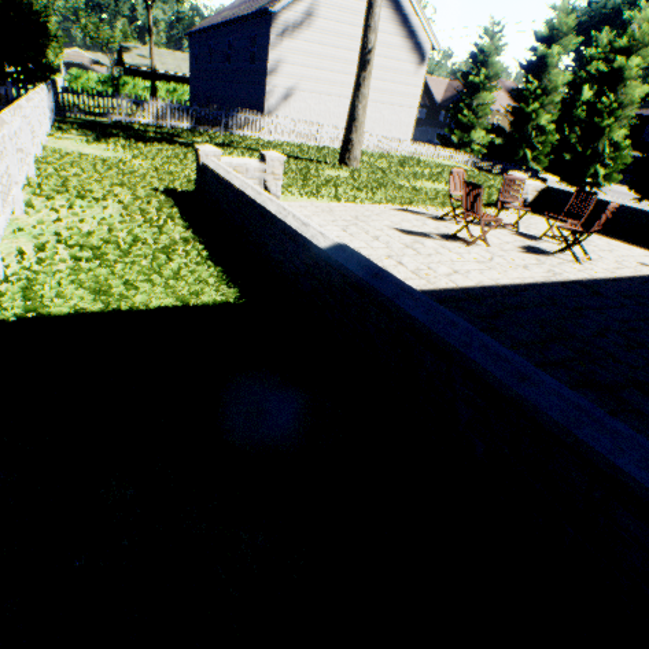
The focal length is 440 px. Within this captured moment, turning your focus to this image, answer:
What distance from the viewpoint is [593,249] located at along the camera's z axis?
32.1 ft

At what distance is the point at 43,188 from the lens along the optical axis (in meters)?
7.98

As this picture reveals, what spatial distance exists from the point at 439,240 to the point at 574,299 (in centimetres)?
275

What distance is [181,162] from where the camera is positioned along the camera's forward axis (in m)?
12.5

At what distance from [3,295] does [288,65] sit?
23483mm

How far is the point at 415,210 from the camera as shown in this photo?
10.9 metres

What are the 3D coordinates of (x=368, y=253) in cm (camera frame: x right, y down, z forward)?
(70, -116, 711)

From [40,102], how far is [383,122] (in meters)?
20.2

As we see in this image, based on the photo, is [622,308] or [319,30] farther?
[319,30]

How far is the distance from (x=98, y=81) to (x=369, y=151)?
98.8 feet

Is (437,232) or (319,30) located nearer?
(437,232)

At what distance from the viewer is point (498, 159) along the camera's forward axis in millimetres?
32535

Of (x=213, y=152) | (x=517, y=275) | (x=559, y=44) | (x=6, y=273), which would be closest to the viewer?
(x=6, y=273)

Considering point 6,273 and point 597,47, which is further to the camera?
point 597,47

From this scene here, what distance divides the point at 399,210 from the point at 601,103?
2376 cm

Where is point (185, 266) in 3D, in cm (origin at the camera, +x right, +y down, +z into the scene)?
(-176, -74, 547)

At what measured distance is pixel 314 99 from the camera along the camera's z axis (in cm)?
2469

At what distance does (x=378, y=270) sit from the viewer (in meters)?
3.77

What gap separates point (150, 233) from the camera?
657cm

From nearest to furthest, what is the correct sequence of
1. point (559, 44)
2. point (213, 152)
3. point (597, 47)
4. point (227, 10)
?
1. point (213, 152)
2. point (559, 44)
3. point (227, 10)
4. point (597, 47)

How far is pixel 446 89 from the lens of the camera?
78.3m

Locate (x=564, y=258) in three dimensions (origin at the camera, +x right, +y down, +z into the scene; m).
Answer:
(4.60, -1.28, 8.64)

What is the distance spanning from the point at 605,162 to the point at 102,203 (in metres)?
30.3
